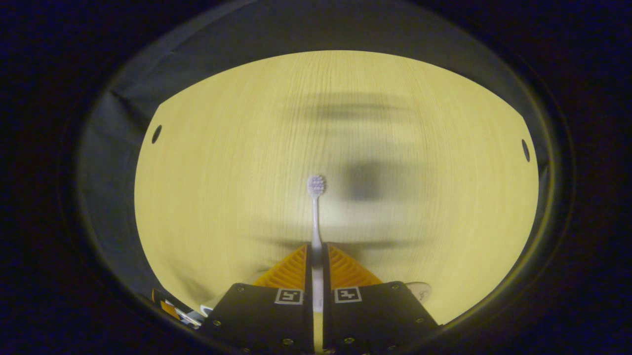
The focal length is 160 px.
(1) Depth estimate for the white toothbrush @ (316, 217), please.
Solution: Measured from the camera, the white toothbrush @ (316, 217) is 131 mm away.
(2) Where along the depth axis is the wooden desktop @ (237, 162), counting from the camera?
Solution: The camera depth at the wooden desktop @ (237, 162) is 142 mm.
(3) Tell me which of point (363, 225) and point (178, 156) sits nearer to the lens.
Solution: Checking point (363, 225) against point (178, 156), the one with less depth is point (363, 225).
